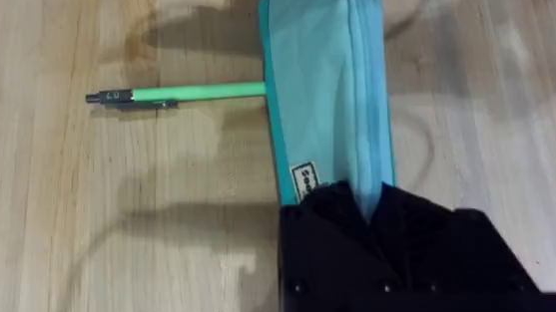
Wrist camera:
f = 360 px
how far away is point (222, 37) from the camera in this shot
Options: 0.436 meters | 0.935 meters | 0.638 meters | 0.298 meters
0.298 meters

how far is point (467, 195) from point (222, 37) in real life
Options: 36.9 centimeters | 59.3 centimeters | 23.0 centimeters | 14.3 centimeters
23.0 centimeters

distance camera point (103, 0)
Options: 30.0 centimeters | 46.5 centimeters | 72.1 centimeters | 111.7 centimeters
30.0 centimeters

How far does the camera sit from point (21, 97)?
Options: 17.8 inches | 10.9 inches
10.9 inches

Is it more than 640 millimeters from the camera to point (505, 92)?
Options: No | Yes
No

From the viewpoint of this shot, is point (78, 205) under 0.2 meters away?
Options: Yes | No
No

